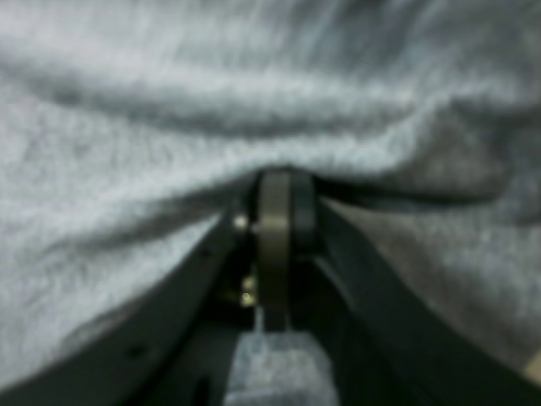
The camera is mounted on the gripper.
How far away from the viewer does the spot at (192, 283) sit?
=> Looks like 7.6 centimetres.
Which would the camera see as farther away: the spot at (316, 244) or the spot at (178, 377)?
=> Looks like the spot at (316, 244).
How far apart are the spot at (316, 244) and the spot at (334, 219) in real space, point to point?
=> Estimated: 0.9 centimetres.
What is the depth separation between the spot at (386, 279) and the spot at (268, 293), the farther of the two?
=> I'd say 2.1 centimetres.
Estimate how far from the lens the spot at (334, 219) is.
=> 9.3 centimetres, roughly.
